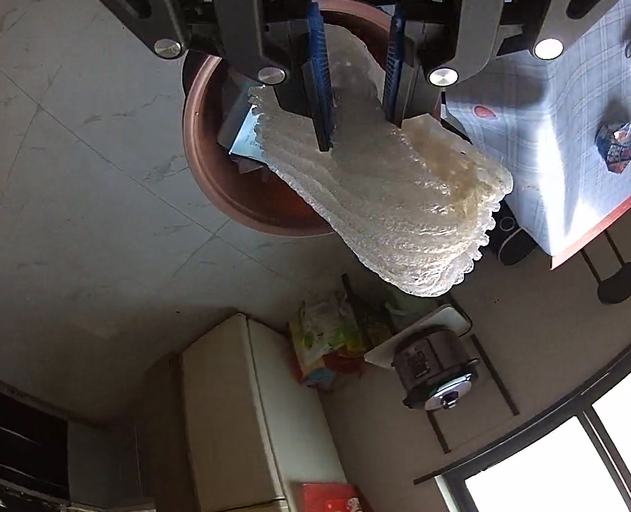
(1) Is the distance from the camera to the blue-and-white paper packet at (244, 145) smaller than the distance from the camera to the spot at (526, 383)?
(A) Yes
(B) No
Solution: (A) Yes
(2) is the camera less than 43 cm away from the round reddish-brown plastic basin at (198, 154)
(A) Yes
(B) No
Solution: (A) Yes
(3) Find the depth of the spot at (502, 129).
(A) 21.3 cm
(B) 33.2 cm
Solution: (B) 33.2 cm
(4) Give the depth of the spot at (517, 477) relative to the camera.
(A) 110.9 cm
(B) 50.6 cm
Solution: (A) 110.9 cm
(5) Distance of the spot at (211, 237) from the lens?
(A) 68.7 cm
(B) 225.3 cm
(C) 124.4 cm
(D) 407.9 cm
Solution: (C) 124.4 cm
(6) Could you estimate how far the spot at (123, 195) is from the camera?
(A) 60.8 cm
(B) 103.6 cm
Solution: (B) 103.6 cm
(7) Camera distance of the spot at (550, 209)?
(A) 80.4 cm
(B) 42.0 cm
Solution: (B) 42.0 cm
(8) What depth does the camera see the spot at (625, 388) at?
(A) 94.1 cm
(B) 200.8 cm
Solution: (A) 94.1 cm
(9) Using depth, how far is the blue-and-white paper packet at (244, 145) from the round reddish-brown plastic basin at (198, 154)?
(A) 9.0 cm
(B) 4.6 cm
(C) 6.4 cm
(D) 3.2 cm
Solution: (B) 4.6 cm
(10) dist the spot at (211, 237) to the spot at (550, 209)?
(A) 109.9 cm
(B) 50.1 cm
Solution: (A) 109.9 cm
